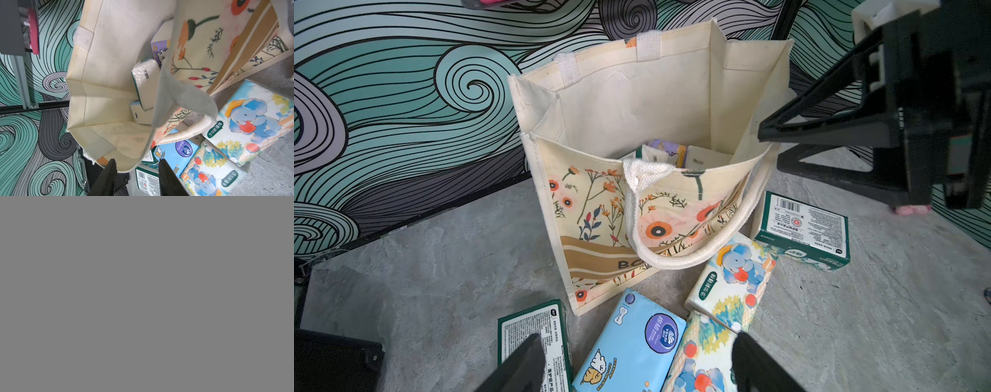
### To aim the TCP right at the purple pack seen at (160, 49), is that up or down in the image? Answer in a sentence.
For the fingers to point right at the purple pack seen at (160, 49), the wrist-cam view says move up.

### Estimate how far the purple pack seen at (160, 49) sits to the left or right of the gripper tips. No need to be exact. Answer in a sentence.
The side-to-side move that centers the gripper on the purple pack seen at (160, 49) is 5 cm to the right.

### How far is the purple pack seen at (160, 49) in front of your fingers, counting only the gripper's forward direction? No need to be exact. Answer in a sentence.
Only counting the approach direction, the purple pack seen at (160, 49) is forward of the fingertip plane by 17 cm.

